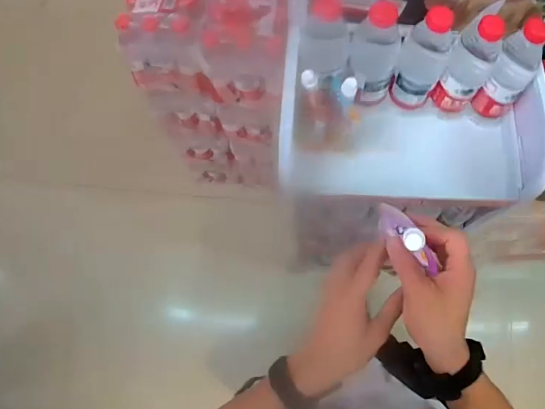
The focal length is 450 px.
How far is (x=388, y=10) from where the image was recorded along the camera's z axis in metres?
0.455

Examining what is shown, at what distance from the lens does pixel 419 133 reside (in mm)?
659

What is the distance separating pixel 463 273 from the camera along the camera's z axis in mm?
390

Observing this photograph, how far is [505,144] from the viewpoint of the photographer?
0.630 meters

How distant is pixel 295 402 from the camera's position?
0.419 meters

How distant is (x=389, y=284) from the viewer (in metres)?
0.419

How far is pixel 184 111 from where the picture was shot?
3.596 feet

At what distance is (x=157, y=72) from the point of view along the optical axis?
877mm

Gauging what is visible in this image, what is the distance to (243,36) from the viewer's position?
2.345 ft

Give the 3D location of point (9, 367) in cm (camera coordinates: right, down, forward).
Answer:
(-110.2, 69.2, 155.2)
